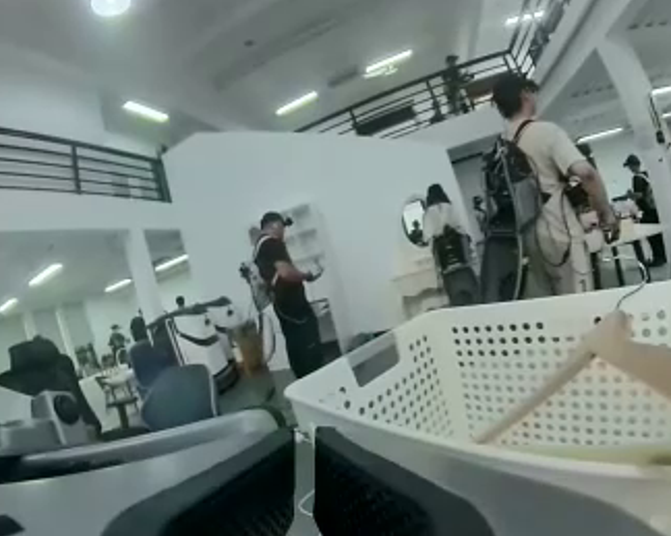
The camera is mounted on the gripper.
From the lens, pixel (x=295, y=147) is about 3.84 m away.
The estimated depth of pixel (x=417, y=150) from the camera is 3.55 m.
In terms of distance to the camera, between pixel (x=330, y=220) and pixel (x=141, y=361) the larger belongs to pixel (x=330, y=220).
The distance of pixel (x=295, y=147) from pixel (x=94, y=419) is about 3.56 m.
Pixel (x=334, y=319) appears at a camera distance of 3.50 m.
